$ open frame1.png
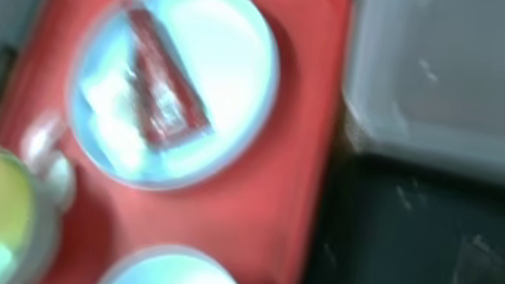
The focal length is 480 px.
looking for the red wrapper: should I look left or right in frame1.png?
left
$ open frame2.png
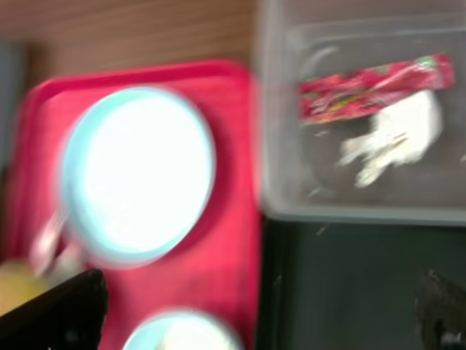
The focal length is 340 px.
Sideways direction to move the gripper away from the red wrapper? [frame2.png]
left
